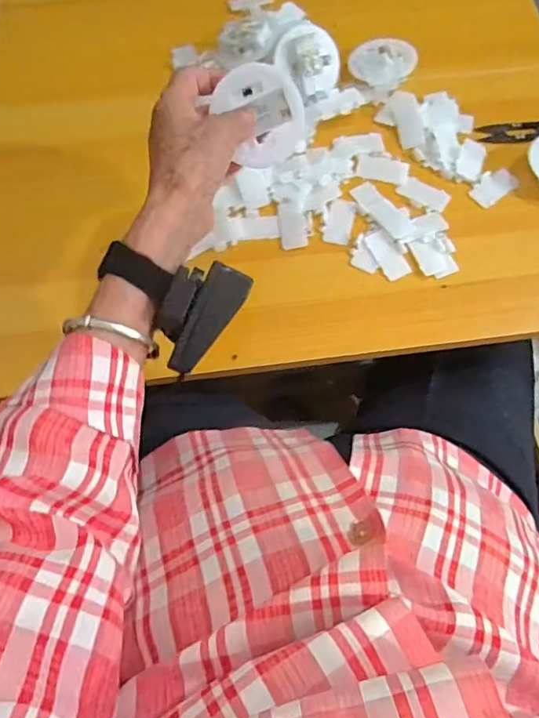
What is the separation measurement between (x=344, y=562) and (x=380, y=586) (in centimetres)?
1.9

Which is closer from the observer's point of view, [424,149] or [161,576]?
[161,576]

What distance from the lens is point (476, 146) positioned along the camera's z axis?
0.489 meters

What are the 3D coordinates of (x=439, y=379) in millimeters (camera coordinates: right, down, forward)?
(157, 19, 469)

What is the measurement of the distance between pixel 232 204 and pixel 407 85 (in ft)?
1.178

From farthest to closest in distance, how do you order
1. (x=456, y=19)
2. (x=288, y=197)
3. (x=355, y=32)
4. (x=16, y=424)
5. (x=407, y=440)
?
(x=355, y=32)
(x=456, y=19)
(x=288, y=197)
(x=407, y=440)
(x=16, y=424)

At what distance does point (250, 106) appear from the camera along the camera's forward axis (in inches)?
14.72

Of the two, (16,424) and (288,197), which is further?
(288,197)

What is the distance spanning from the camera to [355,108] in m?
0.496

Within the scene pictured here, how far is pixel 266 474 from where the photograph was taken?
0.315 metres

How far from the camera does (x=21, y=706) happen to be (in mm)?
173

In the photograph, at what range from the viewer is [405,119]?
49.8 cm

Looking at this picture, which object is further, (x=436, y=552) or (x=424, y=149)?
(x=424, y=149)

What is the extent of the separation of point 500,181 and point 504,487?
284mm

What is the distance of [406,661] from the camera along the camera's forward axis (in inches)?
8.19

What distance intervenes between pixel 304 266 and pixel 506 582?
288mm

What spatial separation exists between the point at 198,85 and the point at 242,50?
173mm

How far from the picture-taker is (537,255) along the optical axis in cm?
44.7

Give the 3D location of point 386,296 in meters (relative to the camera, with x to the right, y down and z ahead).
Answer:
(0.103, -0.055, 0.448)

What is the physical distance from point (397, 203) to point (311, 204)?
0.263 ft

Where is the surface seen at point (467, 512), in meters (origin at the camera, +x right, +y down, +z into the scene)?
(0.115, 0.089, 0.296)

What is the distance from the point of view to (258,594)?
0.256 metres

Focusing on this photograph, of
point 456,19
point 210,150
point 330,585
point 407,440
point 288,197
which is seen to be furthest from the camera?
point 456,19
